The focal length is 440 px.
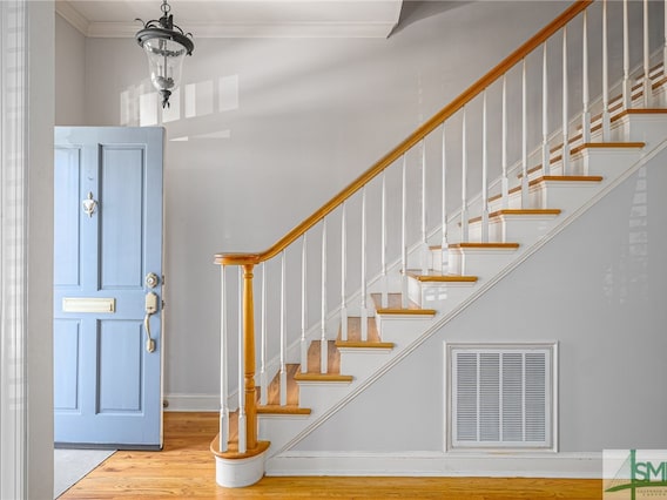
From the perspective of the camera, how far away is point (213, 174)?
362cm

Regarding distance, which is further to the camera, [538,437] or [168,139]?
[168,139]

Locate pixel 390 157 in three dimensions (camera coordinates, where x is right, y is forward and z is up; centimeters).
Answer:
(33, 247, 53)

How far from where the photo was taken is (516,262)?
8.02 feet

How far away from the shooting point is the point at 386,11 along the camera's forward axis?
3322 millimetres

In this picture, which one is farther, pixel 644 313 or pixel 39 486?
pixel 644 313

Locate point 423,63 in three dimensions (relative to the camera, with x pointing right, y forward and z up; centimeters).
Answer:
(74, 355, 153)

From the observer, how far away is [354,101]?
141 inches

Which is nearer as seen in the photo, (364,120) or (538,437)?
(538,437)

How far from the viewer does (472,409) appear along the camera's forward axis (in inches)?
97.6

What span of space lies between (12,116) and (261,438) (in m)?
1.96

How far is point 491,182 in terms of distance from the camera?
3.54m

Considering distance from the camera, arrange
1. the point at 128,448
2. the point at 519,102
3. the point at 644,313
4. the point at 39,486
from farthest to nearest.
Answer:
the point at 519,102 → the point at 128,448 → the point at 644,313 → the point at 39,486

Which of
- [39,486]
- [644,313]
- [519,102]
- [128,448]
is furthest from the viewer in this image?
[519,102]

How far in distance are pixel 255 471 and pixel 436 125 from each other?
219 centimetres

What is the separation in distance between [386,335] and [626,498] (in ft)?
5.07

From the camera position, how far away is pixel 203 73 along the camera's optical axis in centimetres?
364

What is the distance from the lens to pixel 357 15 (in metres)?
3.40

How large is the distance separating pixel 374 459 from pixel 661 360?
5.70ft

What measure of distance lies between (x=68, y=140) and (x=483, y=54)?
3178mm

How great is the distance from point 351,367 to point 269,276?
134 centimetres

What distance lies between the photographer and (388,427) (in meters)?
2.49

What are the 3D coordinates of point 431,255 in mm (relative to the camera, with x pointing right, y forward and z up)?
(781, 3433, -42)
